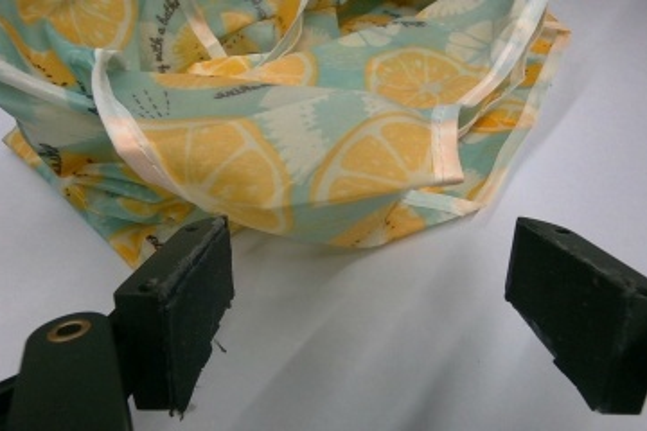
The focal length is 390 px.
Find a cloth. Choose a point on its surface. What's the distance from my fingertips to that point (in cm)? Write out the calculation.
Where the fingertips would meet: at (369, 241), depth: about 11.4 cm
Cloth: at (324, 119), depth: about 10.4 cm
Forward = object depth - fingertip depth = 10.4 - 11.4 = -1.0 cm
Right of the fingertips: about -1.3 cm
Down from the fingertips: about -3.3 cm
Total distance = sqrt(forward^2 + right^2 + down^2) = sqrt((-1.0)^2 + (-1.3)^2 + (-3.3)^2) = 3.7 cm
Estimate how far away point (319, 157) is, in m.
0.10
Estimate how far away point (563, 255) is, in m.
0.08
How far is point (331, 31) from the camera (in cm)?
21.9
